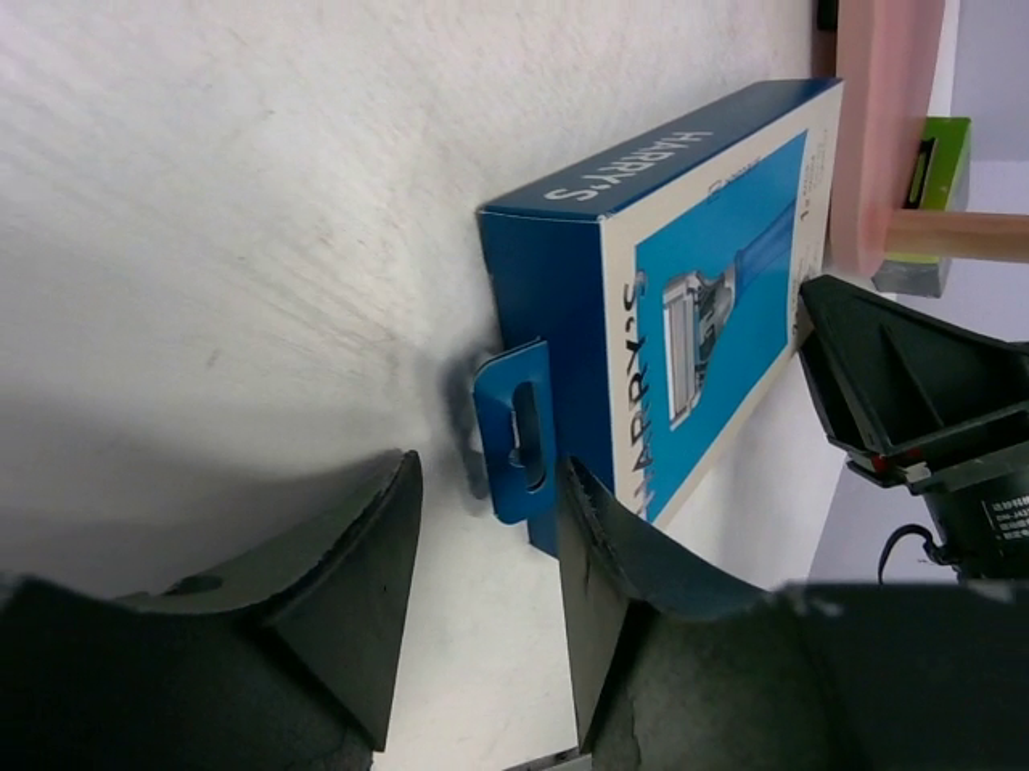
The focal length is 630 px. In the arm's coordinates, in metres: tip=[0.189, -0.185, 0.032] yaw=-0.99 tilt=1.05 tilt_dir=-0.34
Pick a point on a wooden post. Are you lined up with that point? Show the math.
Wooden post: at (949, 233)
Where the gripper would land, going straight down: (436, 447)
Offset right in the image ≈ 0.407 m
Offset up in the image ≈ 0.030 m
Image right, in the arm's axes = (cos(yaw), sin(yaw)) = (cos(-0.99), sin(-0.99)) = (0.549, -0.836)
Image up, in the arm's axes = (-sin(yaw), cos(yaw)) = (0.836, 0.549)
Move = offset right × image right + offset up × image up = 0.407 × (0.549, -0.836) + 0.030 × (0.836, 0.549) = (0.249, -0.324) m
New position = tip + move = (0.189, -0.185) + (0.249, -0.324) = (0.438, -0.509) m
Distance to move = √(0.249² + (-0.324)²) = 0.409 m
Lined up (within 0.02 m)? 0.409 ≥ 0.02, so no
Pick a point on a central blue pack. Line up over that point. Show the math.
Central blue pack: at (648, 265)
Where the gripper would land, going straight down: (436, 447)
Offset right in the image ≈ 0.042 m
Offset up in the image ≈ 0.043 m
Image right, in the arm's axes = (cos(yaw), sin(yaw)) = (cos(-0.99), sin(-0.99)) = (0.549, -0.836)
Image up, in the arm's axes = (-sin(yaw), cos(yaw)) = (0.836, 0.549)
Move = offset right × image right + offset up × image up = 0.042 × (0.549, -0.836) + 0.043 × (0.836, 0.549) = (0.059, -0.012) m
New position = tip + move = (0.189, -0.185) + (0.059, -0.012) = (0.248, -0.197) m
Distance to move = √(0.059² + (-0.012)²) = 0.060 m
Lined up before moving (within 0.02 m)? 0.060 ≥ 0.02, so no
